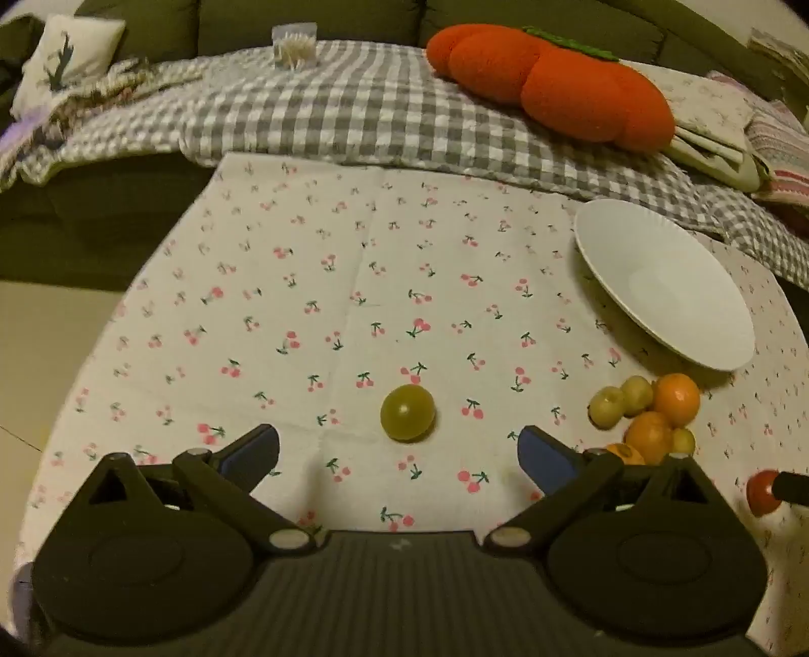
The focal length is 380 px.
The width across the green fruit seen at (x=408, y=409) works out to 30 millimeters.
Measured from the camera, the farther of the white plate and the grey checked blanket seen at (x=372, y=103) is the grey checked blanket.
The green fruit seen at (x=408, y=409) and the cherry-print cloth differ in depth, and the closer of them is the green fruit.
